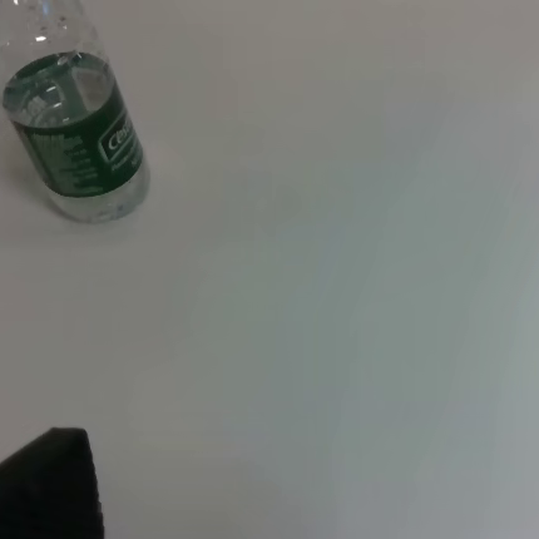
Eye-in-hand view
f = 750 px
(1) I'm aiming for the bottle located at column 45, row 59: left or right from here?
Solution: left
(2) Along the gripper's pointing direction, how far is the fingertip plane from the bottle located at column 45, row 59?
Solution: 28.8 cm
